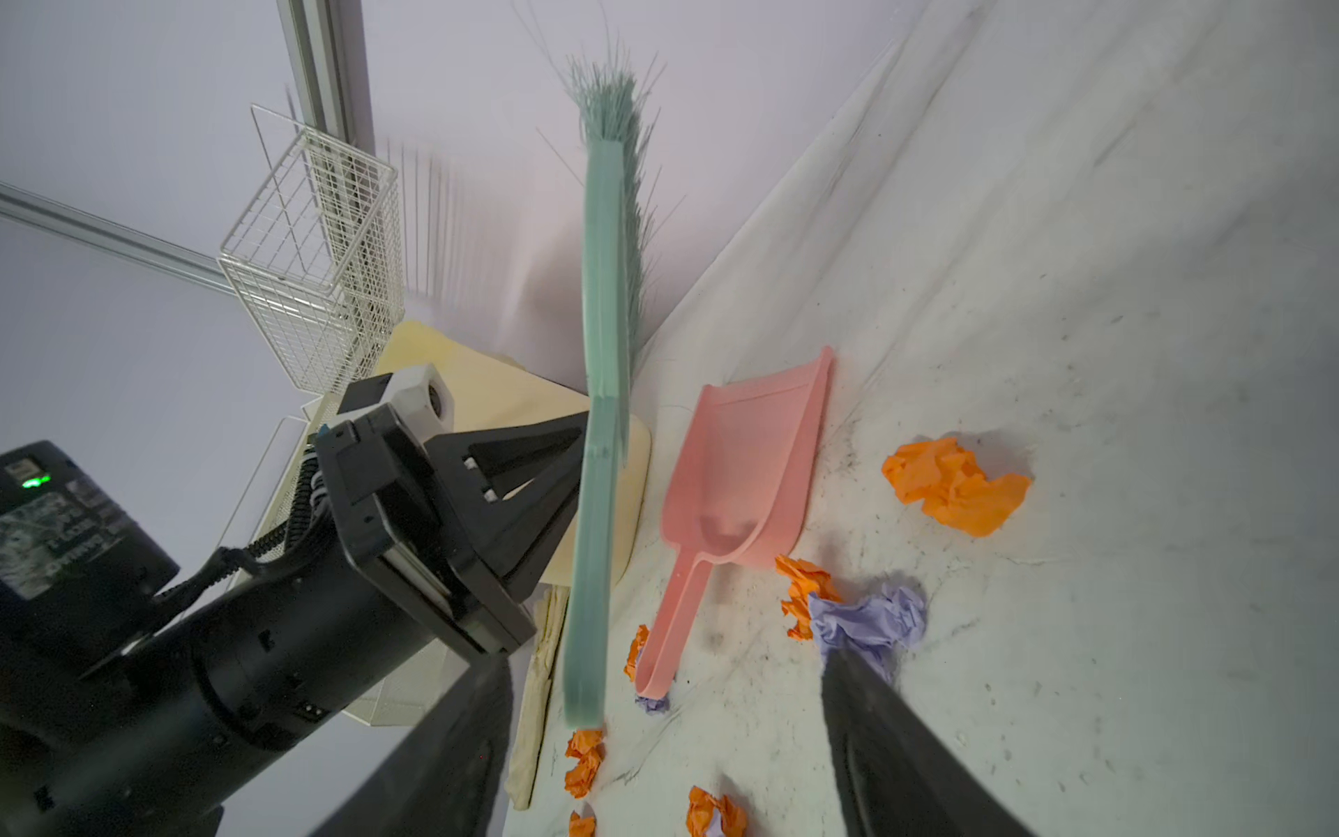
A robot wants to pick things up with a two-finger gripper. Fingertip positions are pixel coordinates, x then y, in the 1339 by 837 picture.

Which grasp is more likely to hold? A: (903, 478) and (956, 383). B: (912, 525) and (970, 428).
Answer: B

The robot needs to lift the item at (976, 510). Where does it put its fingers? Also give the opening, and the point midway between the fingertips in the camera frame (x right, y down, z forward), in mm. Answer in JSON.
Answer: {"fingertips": [[916, 538], [980, 420]], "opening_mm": 49, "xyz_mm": [112, 28, 184]}

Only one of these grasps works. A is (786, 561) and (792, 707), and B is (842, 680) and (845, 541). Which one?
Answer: B

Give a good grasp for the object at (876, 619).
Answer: [[845, 677], [847, 560]]

